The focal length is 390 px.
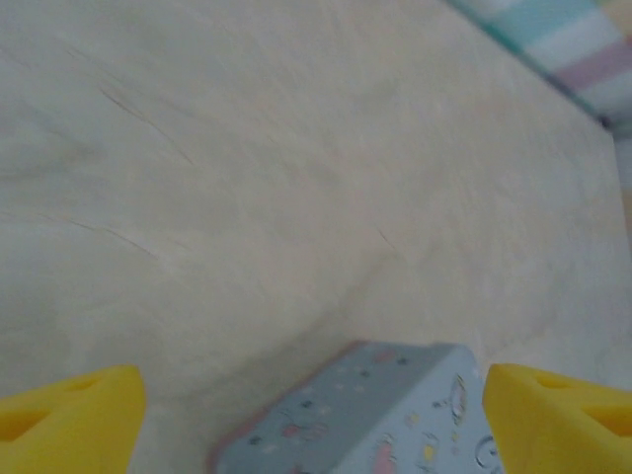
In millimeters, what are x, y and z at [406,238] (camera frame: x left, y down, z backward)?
(-74, 0, -300)

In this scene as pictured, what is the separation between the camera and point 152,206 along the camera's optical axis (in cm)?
19.0

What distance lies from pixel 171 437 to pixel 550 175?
20.09 inches

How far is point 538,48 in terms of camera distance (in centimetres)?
51.1

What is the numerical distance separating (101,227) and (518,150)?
0.441 m

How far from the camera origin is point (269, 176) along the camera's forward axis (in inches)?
9.19

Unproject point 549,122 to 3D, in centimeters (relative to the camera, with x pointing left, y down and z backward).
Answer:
(-32.0, -15.4, -51.3)

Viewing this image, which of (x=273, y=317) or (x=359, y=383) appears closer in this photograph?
(x=359, y=383)

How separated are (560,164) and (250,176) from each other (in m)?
0.471

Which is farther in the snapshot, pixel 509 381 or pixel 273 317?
pixel 273 317

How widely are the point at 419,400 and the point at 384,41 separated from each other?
0.282 meters

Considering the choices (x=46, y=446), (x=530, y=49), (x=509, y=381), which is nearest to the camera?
(x=46, y=446)

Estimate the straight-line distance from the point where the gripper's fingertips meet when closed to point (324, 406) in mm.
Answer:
106

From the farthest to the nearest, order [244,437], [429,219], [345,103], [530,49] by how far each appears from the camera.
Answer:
1. [530,49]
2. [429,219]
3. [345,103]
4. [244,437]

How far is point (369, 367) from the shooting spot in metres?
0.210

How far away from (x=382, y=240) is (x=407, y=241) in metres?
0.027

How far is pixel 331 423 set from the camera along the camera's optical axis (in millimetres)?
171

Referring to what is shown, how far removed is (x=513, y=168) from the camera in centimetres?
42.8

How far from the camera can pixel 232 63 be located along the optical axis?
0.756 feet

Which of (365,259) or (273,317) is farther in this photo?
(365,259)

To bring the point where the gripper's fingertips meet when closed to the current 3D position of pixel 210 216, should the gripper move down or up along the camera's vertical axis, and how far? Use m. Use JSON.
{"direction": "up", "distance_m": 0.047}

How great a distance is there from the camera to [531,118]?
47.9cm

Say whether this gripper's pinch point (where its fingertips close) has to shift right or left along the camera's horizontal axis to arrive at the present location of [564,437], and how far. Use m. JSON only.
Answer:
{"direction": "right", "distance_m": 0.043}

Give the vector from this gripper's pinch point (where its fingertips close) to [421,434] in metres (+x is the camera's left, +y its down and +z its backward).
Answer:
(-0.048, 0.052, -0.078)

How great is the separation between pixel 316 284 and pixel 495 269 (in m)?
0.219

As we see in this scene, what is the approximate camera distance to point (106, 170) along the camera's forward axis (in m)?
0.180

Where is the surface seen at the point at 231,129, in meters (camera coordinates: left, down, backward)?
(0.045, -0.062, -0.223)
